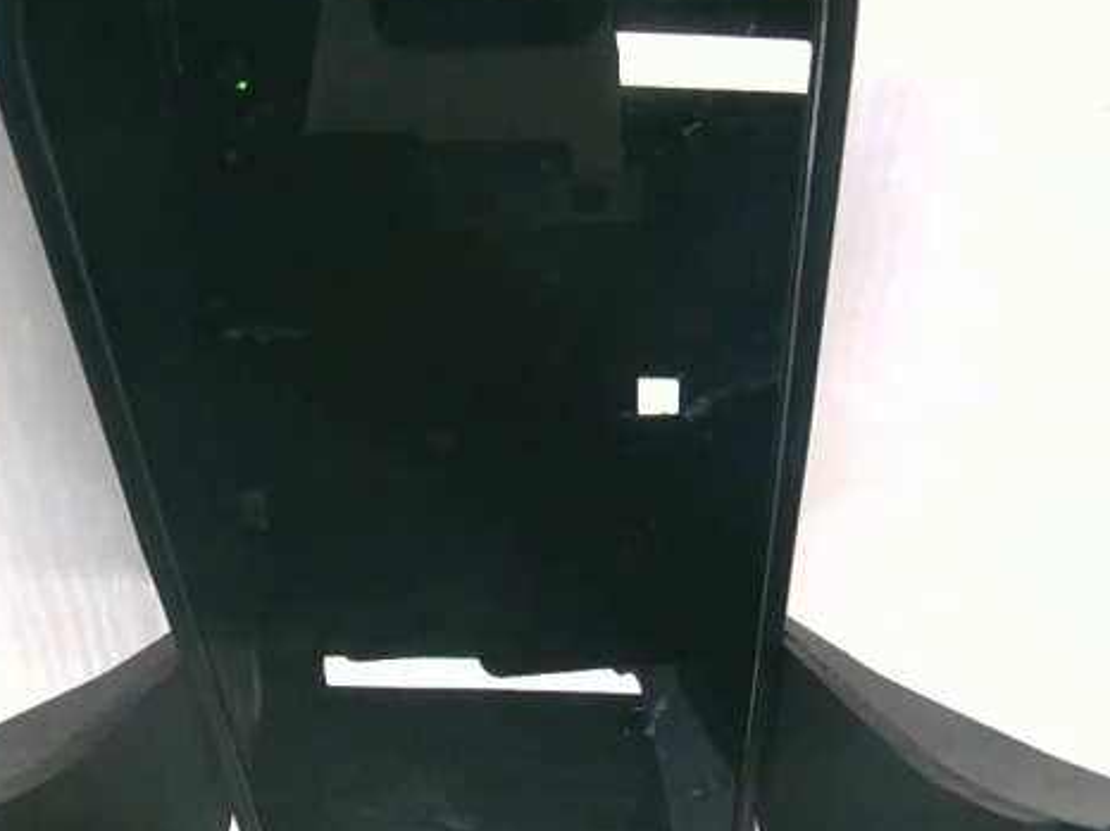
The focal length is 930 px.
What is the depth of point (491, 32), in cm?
8.1
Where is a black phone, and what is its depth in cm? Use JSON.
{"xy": [437, 222], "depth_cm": 8.8}
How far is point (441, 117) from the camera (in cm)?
8.3
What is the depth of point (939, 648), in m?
0.189
